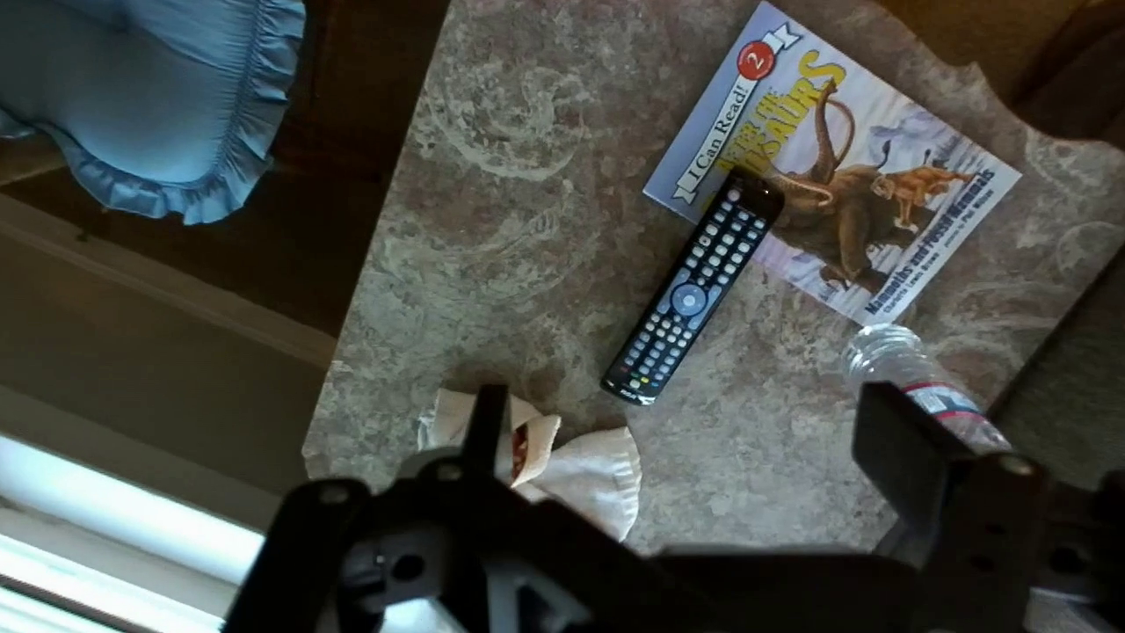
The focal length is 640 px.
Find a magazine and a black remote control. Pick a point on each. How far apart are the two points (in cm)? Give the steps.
Magazine: at (892, 185), depth: about 47.1 cm
Black remote control: at (748, 203), depth: about 45.6 cm
Difference in the image plane: about 11.1 cm
Depth difference = 47.1 - 45.6 = 1.5 cm
Straight-line distance = sqrt(difference in the image plane^2 + depth difference^2) = sqrt(11.1^2 + 1.5^2) = 11.2 cm
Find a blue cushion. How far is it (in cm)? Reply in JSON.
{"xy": [150, 80], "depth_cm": 61.5}
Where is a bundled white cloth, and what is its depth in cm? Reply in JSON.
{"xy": [587, 473], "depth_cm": 57.0}
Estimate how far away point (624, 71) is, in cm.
46.3
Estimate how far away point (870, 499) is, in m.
0.58
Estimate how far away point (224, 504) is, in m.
0.74
